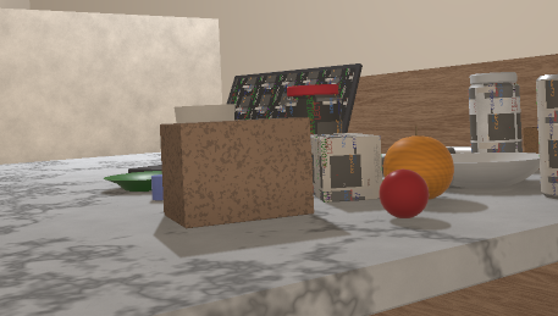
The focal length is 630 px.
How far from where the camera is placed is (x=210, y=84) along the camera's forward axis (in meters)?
1.967

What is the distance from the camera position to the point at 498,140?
35.37 inches

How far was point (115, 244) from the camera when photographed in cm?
50.3

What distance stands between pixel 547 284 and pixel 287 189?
0.815m

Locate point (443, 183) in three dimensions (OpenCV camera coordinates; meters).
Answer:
(0.164, 0.025, 0.630)

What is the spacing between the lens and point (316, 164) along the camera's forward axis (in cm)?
70.5

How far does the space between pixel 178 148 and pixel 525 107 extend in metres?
0.858

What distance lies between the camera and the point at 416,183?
1.757ft

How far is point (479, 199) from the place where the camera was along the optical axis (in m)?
0.643

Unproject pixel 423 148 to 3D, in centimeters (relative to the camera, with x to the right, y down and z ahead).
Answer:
(14.3, -1.0, 62.7)

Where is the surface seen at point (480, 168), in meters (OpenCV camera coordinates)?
(0.221, 0.012, 0.693)

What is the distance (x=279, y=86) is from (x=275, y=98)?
0.089ft

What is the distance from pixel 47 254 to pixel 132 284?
13.3cm

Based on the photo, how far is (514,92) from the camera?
2.948 ft

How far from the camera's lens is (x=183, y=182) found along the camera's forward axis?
555 millimetres

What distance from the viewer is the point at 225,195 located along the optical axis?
22.43 inches
